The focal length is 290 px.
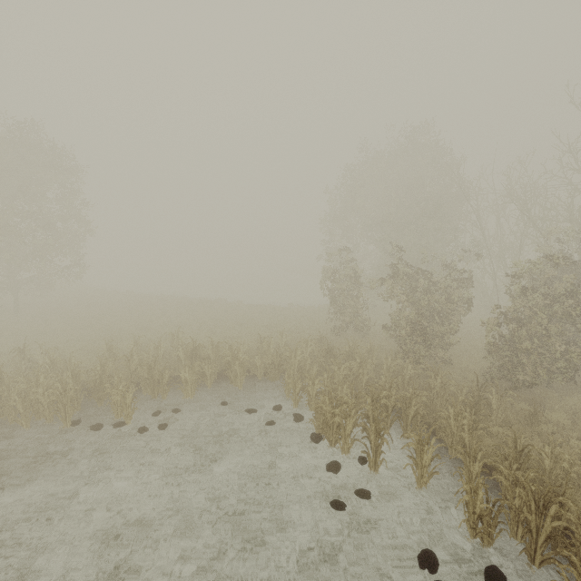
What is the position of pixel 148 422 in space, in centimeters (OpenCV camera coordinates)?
(-509, 473, 1041)

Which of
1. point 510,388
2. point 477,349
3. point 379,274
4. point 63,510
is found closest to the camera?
point 63,510

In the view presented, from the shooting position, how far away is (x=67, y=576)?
225 inches

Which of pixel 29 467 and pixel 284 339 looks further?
pixel 284 339

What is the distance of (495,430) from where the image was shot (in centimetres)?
940

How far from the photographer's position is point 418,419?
1001cm

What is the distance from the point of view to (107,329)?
18875mm

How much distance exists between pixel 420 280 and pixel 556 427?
7.22 metres

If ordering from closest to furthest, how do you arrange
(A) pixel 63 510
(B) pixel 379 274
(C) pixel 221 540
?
(C) pixel 221 540 → (A) pixel 63 510 → (B) pixel 379 274

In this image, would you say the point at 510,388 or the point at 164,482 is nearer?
the point at 164,482

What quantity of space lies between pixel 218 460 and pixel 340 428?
3828mm

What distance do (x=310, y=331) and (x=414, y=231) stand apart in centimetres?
1105

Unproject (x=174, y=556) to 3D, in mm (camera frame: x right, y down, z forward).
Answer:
(-2447, 5632, 6141)

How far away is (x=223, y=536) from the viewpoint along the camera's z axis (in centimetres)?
660

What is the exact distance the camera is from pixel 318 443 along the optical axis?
30.6ft

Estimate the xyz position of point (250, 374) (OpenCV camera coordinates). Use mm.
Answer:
(-1969, 4092, 14156)

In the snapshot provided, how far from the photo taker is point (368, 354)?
1366 centimetres

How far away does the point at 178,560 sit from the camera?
19.9 feet

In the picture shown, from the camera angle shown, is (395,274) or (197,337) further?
(197,337)
